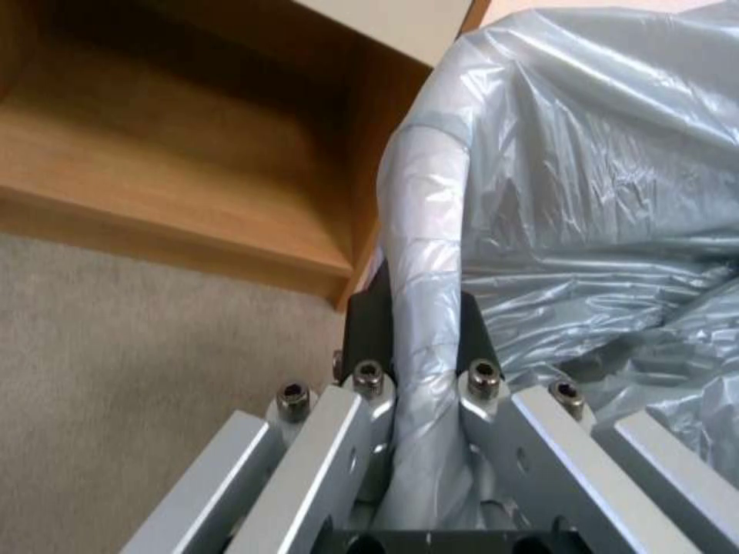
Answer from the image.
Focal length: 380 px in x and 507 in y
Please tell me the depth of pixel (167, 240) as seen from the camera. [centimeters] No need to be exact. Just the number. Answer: 41
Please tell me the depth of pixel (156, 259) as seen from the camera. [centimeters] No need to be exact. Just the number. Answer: 42
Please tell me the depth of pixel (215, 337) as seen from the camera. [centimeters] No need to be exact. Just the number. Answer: 42
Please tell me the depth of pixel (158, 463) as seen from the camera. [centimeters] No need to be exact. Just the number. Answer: 35
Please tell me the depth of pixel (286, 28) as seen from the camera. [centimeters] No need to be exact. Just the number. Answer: 56
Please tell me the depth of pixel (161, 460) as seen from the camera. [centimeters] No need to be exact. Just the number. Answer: 35
